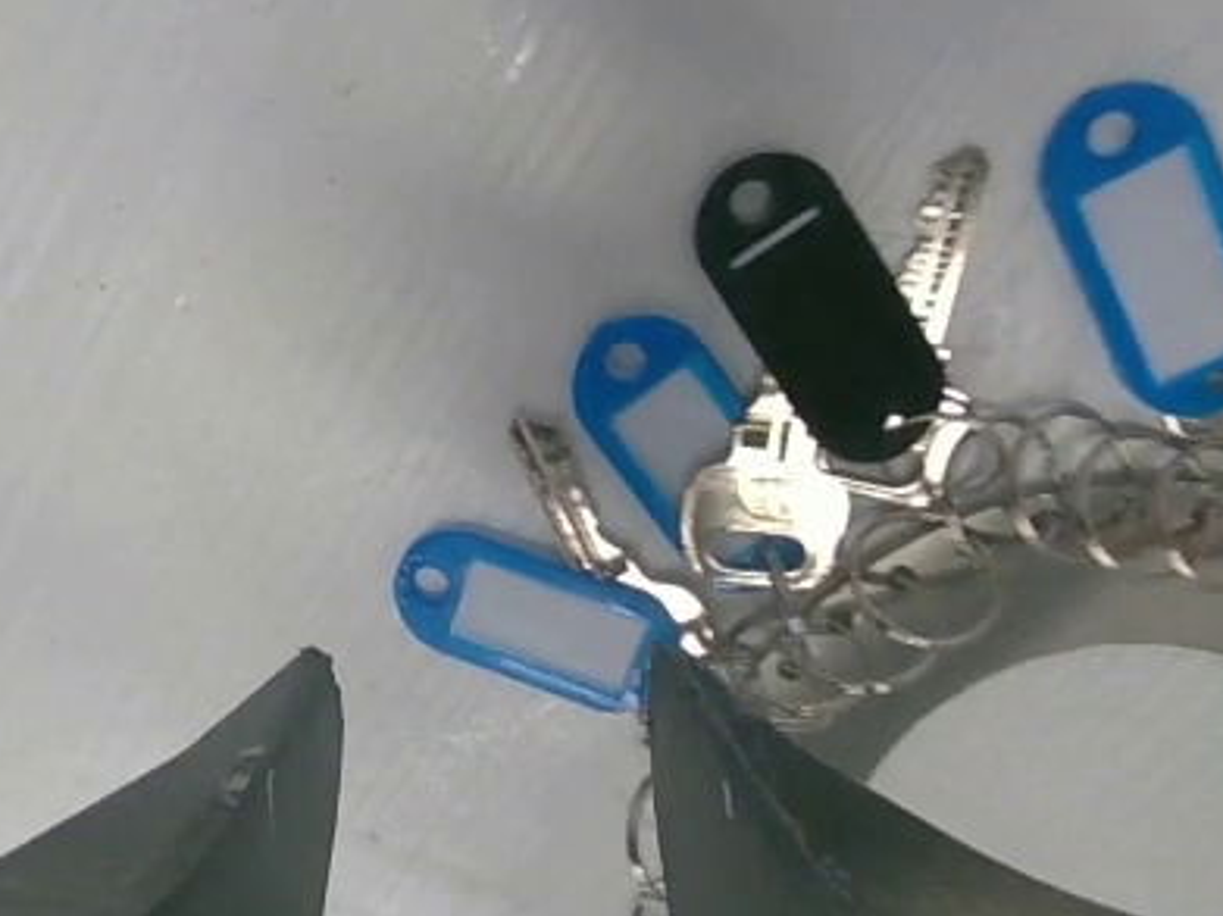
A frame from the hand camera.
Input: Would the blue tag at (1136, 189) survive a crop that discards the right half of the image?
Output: no
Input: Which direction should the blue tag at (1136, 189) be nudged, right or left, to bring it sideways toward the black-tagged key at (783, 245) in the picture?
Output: left
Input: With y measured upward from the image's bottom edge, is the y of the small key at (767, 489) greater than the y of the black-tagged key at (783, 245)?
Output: no
